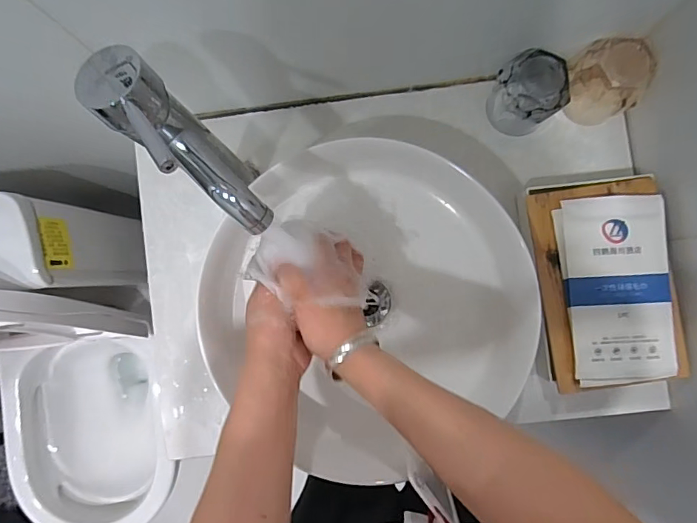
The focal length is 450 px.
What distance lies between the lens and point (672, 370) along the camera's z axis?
0.506m

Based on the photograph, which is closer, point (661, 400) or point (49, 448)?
point (661, 400)

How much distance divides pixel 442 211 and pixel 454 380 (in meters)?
0.206

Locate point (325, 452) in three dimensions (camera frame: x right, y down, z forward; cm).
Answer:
(-2.5, 20.8, 48.9)

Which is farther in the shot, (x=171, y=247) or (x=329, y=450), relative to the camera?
(x=171, y=247)

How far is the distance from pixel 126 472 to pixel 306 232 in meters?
0.969

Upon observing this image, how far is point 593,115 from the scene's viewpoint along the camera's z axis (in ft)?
1.872

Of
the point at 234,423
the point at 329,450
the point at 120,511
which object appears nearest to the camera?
the point at 234,423

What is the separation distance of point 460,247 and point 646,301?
0.210 meters

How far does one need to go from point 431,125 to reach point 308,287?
31.7 centimetres

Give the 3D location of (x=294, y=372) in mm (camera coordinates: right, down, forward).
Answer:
(-48, 99, 400)

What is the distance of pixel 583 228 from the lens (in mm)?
513

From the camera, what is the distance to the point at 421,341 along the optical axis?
1.836 feet

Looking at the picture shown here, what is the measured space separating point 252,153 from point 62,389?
789 mm

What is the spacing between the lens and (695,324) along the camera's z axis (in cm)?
50.6

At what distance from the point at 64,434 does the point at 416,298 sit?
906 millimetres

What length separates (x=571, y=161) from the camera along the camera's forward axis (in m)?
0.575

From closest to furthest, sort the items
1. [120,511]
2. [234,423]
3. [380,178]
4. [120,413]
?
1. [234,423]
2. [380,178]
3. [120,511]
4. [120,413]

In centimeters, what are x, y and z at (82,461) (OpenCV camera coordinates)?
(-60.1, 45.0, 101.5)

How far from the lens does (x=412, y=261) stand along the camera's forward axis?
22.21 inches

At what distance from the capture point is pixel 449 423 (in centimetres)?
33.5

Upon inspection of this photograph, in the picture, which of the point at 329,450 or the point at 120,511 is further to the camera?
the point at 120,511

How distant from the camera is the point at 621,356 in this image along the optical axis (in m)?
0.507
